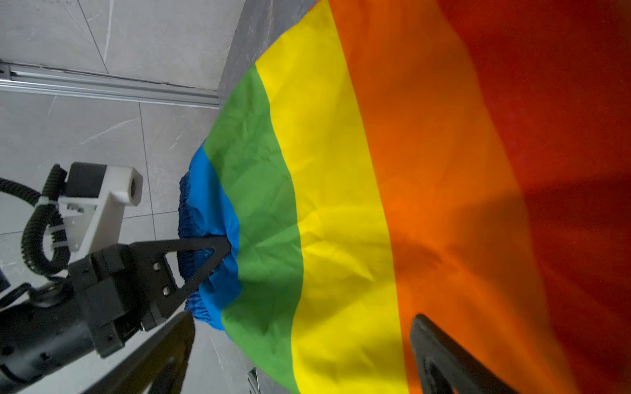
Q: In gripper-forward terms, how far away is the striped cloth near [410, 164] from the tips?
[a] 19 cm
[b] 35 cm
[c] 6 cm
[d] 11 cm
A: [c] 6 cm
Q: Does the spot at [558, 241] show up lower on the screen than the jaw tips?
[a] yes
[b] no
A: [b] no
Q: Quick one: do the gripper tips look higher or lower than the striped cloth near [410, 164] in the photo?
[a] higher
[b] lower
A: [b] lower
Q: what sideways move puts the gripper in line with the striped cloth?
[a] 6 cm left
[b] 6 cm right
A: [b] 6 cm right
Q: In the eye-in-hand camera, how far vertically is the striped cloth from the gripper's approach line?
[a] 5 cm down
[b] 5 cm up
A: [b] 5 cm up
